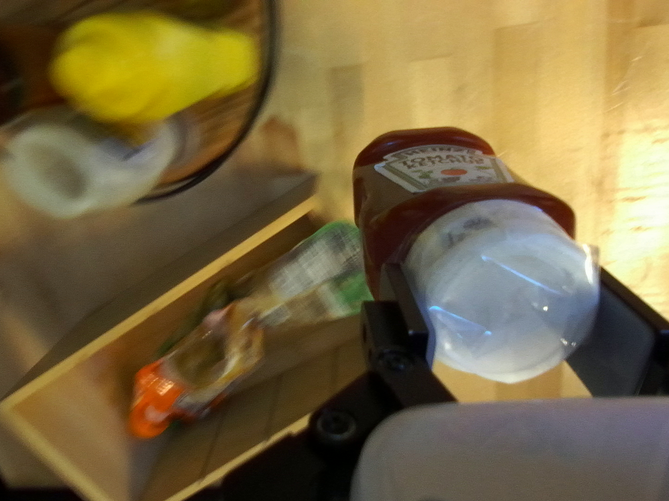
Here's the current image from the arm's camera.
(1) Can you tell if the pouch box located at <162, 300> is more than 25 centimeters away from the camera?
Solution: yes
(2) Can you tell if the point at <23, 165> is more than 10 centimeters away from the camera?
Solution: yes
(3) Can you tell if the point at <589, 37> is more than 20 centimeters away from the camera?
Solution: yes
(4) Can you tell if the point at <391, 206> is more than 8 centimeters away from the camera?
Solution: yes
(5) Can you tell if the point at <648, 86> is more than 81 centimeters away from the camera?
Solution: no
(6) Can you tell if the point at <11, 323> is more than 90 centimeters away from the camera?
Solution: no
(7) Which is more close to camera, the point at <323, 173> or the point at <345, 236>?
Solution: Looking at the point at <323, 173> and the point at <345, 236>, what sits nearer the lens is the point at <345, 236>.
